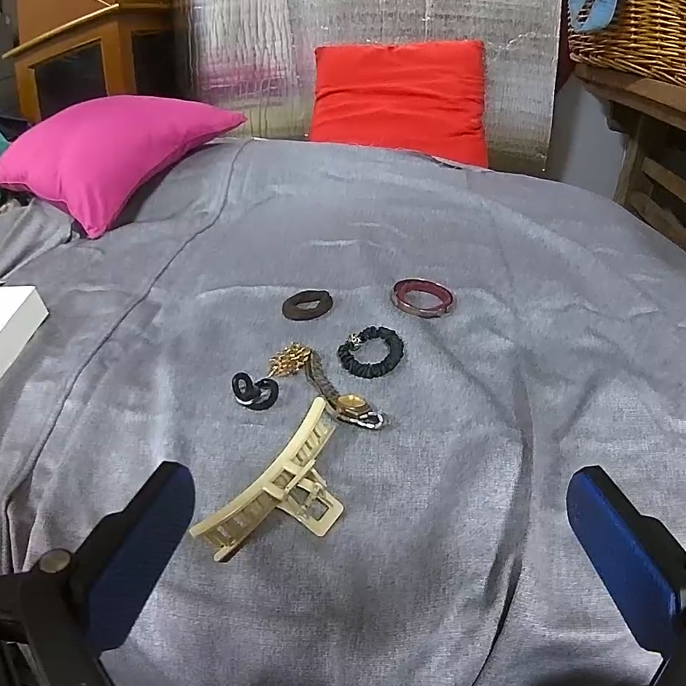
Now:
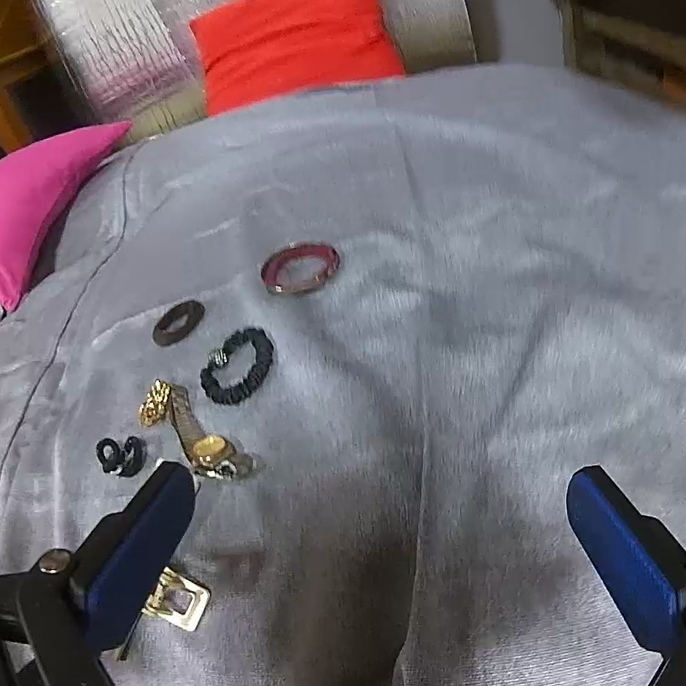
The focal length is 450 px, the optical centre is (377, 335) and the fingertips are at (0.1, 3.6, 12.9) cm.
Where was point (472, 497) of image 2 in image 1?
[550, 469]
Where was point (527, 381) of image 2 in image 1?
[585, 411]
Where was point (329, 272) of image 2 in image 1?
[447, 307]
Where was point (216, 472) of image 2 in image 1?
[360, 420]
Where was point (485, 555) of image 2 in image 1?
[562, 503]
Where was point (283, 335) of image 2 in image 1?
[413, 340]
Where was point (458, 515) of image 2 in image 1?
[544, 476]
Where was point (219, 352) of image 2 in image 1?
[355, 337]
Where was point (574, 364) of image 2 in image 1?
[614, 408]
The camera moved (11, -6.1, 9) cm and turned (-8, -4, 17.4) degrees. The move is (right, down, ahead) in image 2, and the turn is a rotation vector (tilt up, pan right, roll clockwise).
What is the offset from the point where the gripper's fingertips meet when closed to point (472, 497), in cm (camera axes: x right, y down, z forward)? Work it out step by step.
Same point in image 1: (550, 469)
Lens distortion: noticeable, but triangulation still works here
With the camera's turn undone = (550, 469) rotated by (8, 4, -17.4) degrees = (606, 345)
Shift in y = 345 − 497 = -152 px
Pixels from centre = 345 − 335 = 10 px
Depth = (focal length × move down − pixels from centre × move ahead) / shift = (450 × (-6.1) − 10 × 9) / (-152) = (-2745 − 90) / (-152) = -2835 / (-152) = 18.7 cm
Right of the camera ≈ 4.2 cm
Down from the camera ≈ 7.1 cm
From the fingertips = (right, down, depth) − fingertips = (4.2, 7.1, 18.7) − (0.1, 3.6, 12.9) = (4.1, 3.5, 5.8) cm
Between the fingers? no
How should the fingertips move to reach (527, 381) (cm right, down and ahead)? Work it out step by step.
Same point in image 1: (585, 411)
Lens distortion: noticeable, but triangulation still works here
With the camera's turn undone = (585, 411) rotated by (8, 4, -17.4) degrees = (627, 278)
Shift in y = 278 − 381 = -103 px
Pixels from centre = 278 − 335 = -57 px
Depth = (focal length × move down − pixels from centre × move ahead) / shift = (450 × (-6.1) − (-57) × 9) / (-103) = (-2745 − (-513)) / (-103) = -2232 / (-103) = 21.7 cm
Right of the camera ≈ 7.5 cm
Down from the camera ≈ 2.3 cm
From the fingertips = (right, down, depth) − fingertips = (7.5, 2.3, 21.7) − (0.1, 3.6, 12.9) = (7.4, -1.3, 8.8) cm
Between the fingers? no
